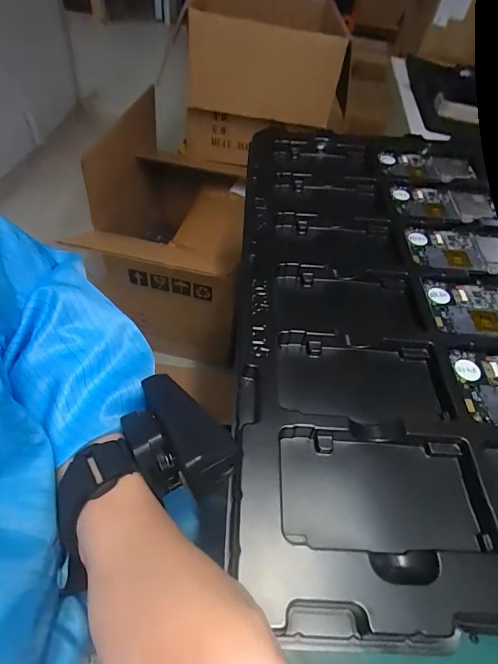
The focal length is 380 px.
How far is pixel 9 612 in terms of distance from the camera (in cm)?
14.8

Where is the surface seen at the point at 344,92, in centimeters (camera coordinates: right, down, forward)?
(23.4, -58.5, 92.4)

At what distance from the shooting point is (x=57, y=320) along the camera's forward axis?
23.5 centimetres

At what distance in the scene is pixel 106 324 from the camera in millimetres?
256

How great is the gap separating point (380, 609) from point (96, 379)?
203 millimetres

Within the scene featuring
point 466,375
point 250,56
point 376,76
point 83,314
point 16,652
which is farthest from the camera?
point 376,76

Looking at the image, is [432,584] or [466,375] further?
[466,375]

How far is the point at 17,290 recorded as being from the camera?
23.5cm

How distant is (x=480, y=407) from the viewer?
0.292m

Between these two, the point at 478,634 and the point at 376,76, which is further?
the point at 376,76

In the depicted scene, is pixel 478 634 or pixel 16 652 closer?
pixel 16 652

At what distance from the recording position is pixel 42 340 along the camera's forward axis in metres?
0.230

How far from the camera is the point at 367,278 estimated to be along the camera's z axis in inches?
14.86

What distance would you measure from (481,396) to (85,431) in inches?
11.32

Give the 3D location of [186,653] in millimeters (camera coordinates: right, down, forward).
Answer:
(-24, 123, 145)

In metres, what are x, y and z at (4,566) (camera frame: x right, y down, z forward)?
(-0.096, 0.092, 0.149)

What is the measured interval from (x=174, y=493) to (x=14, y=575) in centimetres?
7.3

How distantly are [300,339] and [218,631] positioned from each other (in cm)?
21.4

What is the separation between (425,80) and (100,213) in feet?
2.808

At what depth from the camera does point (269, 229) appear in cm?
40.3

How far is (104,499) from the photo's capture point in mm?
176

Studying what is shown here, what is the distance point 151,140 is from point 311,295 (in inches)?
32.52

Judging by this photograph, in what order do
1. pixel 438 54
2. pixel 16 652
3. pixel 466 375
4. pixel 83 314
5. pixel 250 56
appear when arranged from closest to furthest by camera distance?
pixel 16 652
pixel 83 314
pixel 466 375
pixel 250 56
pixel 438 54
